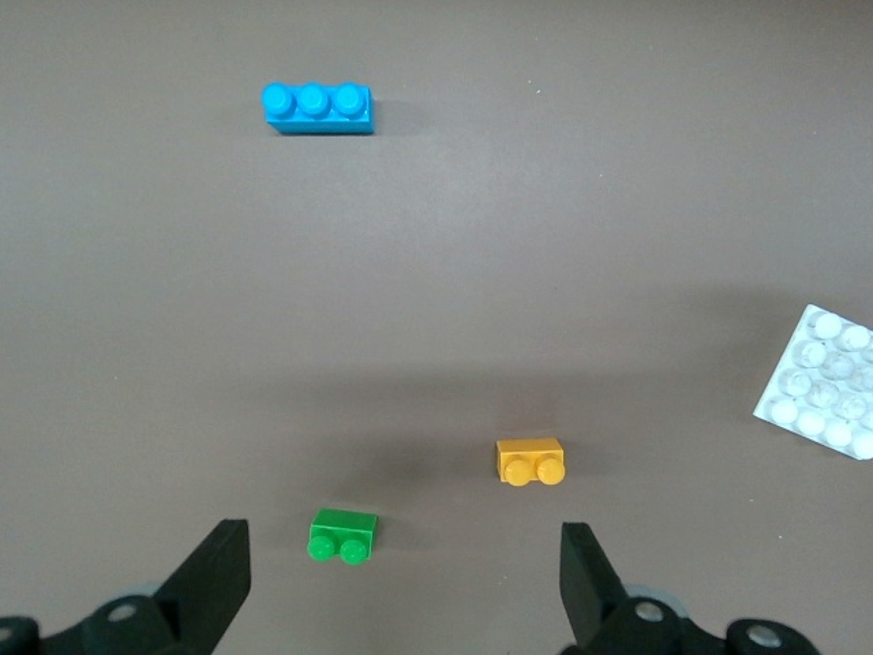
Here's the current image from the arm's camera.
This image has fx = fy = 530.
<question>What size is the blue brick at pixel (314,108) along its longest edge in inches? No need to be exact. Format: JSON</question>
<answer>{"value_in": 4}</answer>
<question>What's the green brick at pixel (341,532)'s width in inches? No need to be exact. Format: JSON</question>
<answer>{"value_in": 2}</answer>
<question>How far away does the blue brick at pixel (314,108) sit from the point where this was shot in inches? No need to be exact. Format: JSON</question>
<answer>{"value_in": 18}</answer>
